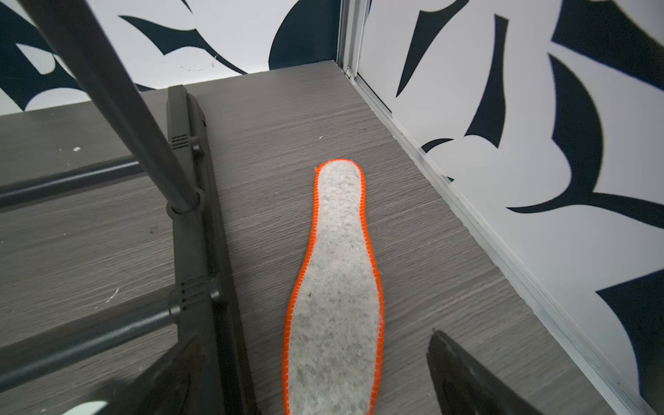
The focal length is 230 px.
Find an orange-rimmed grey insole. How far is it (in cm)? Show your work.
Pixel: (334, 287)
Edges: (295, 285), (382, 290)
Size in pixels = √((382 − 295)² + (290 − 285)²) = 87 px
Real size ≈ 7.2 cm
Depth = focal length × real size / size in pixels = 230 × 7.2 / 87 = 19.0 cm
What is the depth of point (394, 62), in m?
0.37
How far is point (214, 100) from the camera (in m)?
0.35
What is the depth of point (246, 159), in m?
0.28
